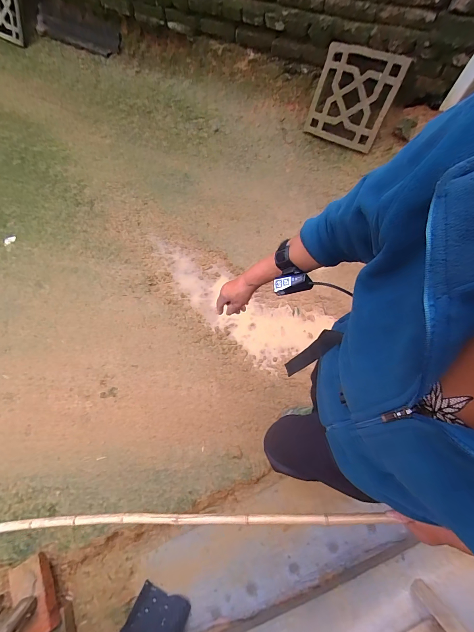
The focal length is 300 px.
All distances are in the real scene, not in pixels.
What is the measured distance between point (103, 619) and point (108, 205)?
5.937ft

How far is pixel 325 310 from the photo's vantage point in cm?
141.5

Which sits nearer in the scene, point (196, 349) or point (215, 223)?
point (196, 349)

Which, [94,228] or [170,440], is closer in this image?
[170,440]

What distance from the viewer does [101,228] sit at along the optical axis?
1.605 metres

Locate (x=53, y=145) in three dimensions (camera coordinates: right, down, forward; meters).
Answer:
(-1.065, -0.991, 1.741)

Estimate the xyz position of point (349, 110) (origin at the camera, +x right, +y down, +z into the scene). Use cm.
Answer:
(50.8, -92.3, 134.9)

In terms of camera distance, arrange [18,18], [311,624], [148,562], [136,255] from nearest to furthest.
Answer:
[311,624] < [148,562] < [136,255] < [18,18]

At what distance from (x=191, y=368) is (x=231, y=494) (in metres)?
0.525

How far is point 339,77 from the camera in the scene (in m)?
1.303

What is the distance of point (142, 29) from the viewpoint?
5.045 ft

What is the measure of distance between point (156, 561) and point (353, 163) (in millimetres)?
1887

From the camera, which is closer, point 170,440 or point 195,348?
point 170,440

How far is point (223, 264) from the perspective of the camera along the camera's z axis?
1539 millimetres

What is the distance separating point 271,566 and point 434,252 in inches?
51.84

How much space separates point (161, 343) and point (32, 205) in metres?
1.093

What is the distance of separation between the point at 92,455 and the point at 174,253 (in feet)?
3.287

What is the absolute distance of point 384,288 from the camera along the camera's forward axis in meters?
0.283

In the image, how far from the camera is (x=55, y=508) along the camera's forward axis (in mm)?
1138

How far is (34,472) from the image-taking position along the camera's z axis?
1.188 meters

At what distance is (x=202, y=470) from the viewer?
1.180 metres

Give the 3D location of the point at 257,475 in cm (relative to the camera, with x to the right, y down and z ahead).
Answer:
(7.9, 63.1, 118.6)

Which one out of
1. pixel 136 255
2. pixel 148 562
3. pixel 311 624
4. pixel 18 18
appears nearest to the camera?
pixel 311 624
